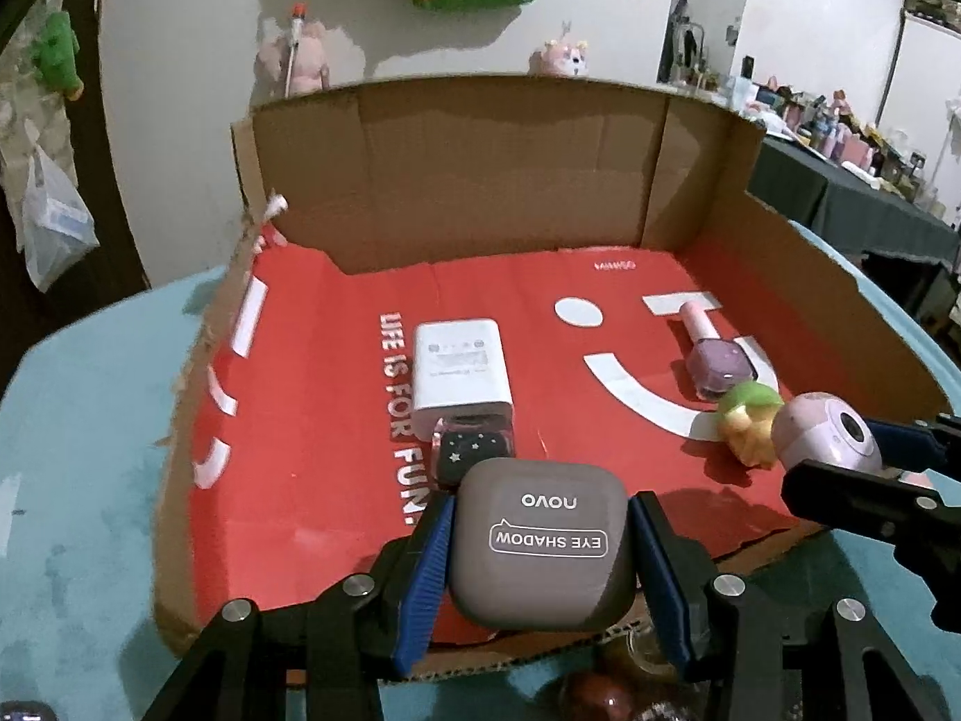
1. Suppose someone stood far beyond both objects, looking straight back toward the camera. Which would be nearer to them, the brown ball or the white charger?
the white charger
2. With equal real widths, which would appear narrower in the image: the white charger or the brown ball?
the white charger
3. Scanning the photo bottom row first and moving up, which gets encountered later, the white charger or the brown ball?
the white charger
